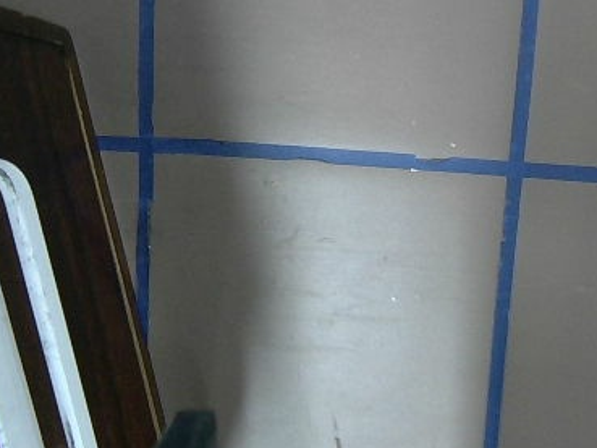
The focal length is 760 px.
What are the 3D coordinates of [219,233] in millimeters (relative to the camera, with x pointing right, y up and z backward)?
(-51, -7, -508)

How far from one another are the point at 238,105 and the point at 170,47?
5.6cm

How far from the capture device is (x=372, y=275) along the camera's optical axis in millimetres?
492

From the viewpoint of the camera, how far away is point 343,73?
0.480 meters

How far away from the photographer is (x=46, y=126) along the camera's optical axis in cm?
46.0

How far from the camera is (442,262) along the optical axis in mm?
483

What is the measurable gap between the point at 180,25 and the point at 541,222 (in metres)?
0.261

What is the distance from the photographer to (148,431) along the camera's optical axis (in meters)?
0.499

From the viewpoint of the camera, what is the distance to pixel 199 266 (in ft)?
1.682

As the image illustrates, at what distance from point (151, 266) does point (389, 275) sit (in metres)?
0.159

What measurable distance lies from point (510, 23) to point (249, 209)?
202 millimetres

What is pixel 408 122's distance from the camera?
47.6 cm

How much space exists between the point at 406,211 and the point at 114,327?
0.647 ft

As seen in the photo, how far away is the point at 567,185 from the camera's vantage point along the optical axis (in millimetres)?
462

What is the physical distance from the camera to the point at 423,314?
48.9cm

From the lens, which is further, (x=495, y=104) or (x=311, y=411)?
(x=311, y=411)

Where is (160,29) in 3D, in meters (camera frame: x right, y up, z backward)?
(-0.086, 0.123, -0.499)

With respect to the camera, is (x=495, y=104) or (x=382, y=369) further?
(x=382, y=369)

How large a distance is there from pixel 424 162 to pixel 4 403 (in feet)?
0.891

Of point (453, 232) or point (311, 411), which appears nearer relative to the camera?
point (453, 232)

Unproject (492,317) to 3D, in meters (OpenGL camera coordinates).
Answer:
(0.126, -0.061, -0.481)
